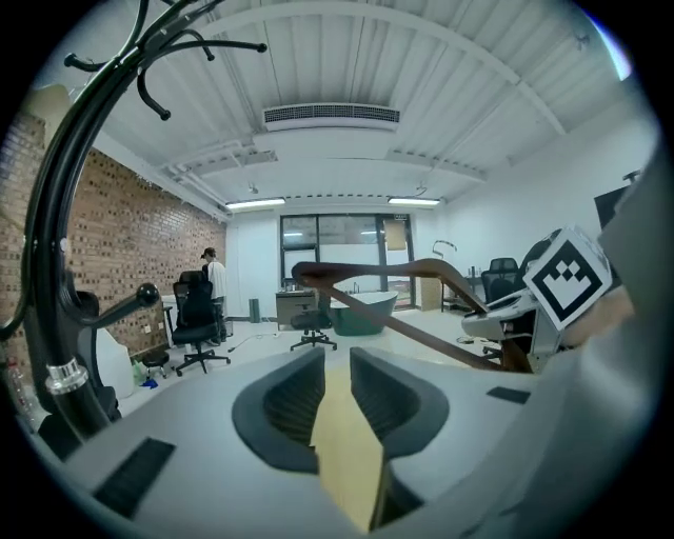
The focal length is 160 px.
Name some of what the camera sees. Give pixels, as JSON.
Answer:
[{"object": "hanger", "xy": [421, 273]}]

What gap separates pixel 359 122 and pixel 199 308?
11.541 ft

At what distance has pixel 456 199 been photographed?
3988 mm

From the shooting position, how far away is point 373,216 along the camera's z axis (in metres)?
5.079

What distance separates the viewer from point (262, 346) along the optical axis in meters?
2.622

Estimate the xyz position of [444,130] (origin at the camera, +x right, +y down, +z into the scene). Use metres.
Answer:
(1.751, -2.215, 1.903)

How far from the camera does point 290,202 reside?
4.452 meters

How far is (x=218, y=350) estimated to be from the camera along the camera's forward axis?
229.5 cm

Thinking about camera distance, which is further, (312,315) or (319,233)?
(319,233)

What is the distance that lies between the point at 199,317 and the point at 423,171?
204.33 inches

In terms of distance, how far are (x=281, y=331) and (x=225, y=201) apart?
3.751 metres

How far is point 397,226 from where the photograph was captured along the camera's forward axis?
505.6cm

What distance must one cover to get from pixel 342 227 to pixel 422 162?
9.655ft

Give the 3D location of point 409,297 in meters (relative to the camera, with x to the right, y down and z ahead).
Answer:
(2.282, 1.192, 4.968)

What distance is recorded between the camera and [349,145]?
207.7 centimetres

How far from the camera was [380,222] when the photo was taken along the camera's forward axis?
16.517 feet

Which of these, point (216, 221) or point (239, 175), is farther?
point (216, 221)
